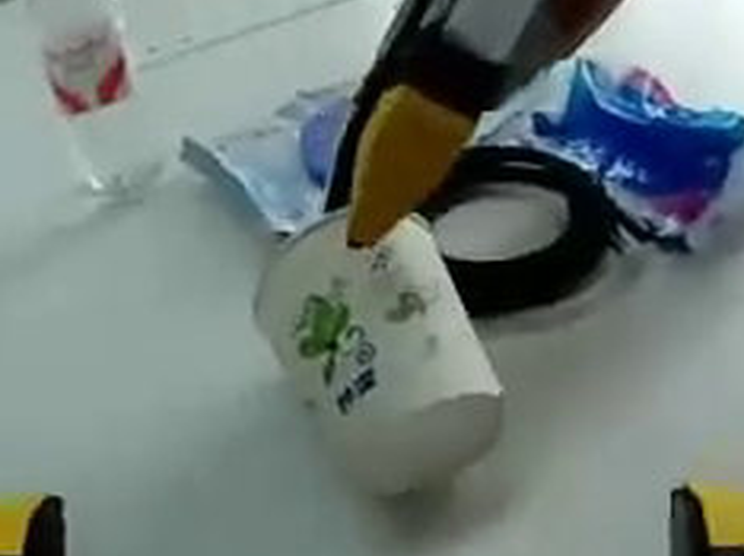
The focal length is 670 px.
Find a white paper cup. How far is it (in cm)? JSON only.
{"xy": [370, 338], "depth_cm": 19.9}
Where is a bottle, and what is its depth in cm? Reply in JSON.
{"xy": [81, 30], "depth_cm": 32.9}
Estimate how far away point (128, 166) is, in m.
0.383
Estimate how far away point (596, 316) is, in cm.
26.4
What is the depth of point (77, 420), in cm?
25.3
